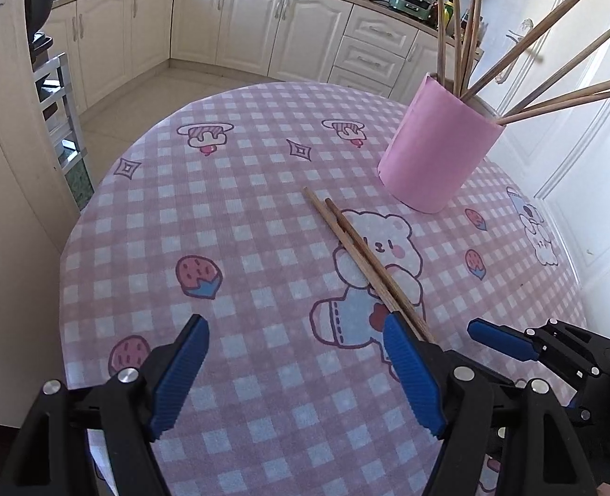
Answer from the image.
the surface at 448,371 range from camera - 3.0in.
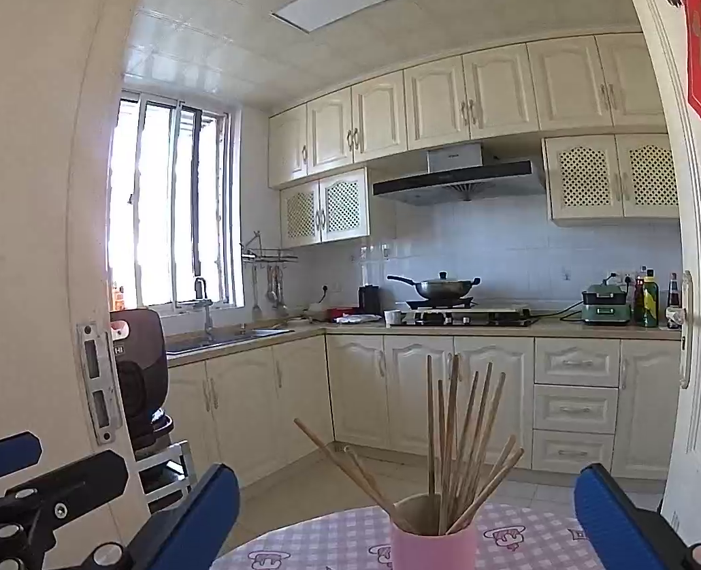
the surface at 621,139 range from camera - 66.2in.
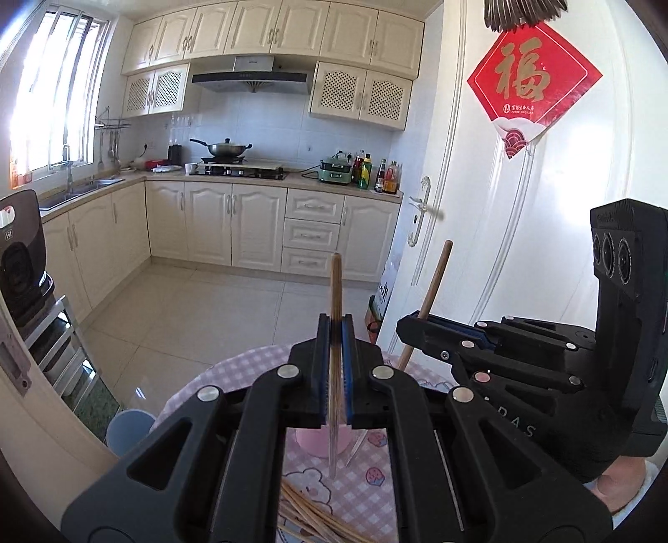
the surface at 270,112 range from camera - 75.6in.
